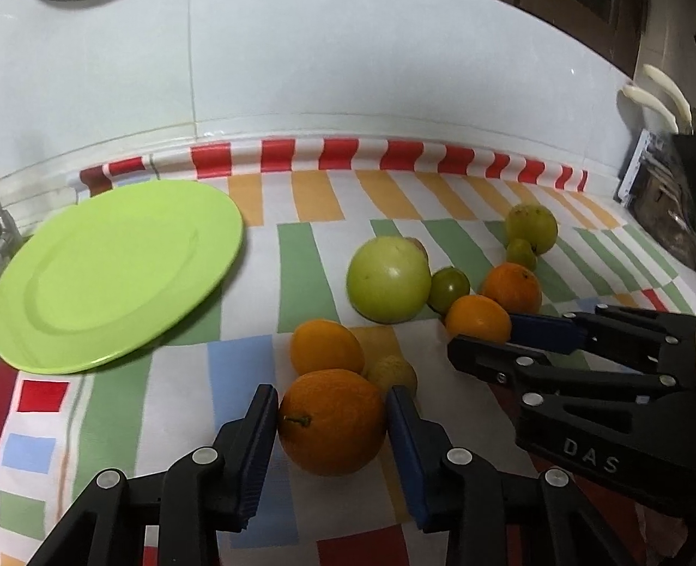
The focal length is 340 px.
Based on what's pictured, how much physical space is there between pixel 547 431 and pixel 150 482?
11.3cm

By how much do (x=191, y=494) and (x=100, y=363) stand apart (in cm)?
12.1

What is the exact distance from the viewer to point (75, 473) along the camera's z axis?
3.93 inches

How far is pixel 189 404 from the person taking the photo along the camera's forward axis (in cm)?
14.3

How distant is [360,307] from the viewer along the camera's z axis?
0.188 m

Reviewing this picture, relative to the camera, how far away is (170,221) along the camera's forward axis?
25.0 cm

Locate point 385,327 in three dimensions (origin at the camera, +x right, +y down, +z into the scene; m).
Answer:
(0.022, 0.026, 0.194)

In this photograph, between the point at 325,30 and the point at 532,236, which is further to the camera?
the point at 325,30

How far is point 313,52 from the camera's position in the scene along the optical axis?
0.285 metres

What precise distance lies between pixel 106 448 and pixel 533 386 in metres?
0.189

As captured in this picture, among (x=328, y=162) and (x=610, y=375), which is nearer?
(x=610, y=375)

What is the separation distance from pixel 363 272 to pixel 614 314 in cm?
14.6

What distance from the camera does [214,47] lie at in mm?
255

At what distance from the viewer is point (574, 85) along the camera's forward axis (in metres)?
0.349

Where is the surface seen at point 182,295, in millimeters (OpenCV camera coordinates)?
(-96, 6, 177)

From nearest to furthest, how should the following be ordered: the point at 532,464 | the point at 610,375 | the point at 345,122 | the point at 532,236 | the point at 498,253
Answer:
the point at 610,375, the point at 532,464, the point at 532,236, the point at 498,253, the point at 345,122

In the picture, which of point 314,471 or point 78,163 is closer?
point 314,471

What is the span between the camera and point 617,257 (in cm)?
31.3

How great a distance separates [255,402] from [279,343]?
0.075 m

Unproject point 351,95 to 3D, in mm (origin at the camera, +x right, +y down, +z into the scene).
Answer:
(6, -207, 328)

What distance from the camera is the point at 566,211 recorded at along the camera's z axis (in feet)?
1.252

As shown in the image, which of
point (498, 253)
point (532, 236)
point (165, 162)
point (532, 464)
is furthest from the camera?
point (165, 162)

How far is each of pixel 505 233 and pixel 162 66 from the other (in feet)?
1.259
